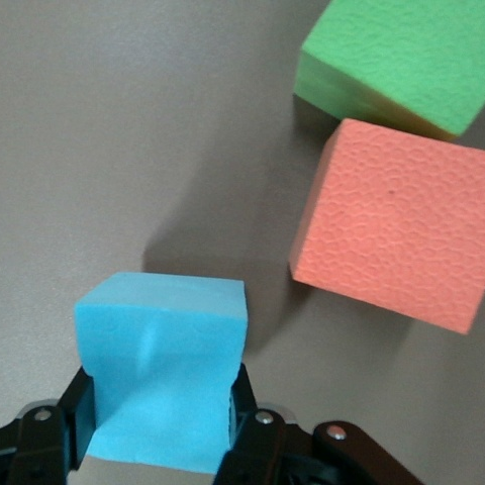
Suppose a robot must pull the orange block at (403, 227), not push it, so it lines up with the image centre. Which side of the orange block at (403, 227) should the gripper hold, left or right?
left
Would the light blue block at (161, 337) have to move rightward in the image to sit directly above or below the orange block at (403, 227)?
yes
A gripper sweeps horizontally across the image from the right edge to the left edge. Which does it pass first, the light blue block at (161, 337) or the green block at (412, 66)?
the green block
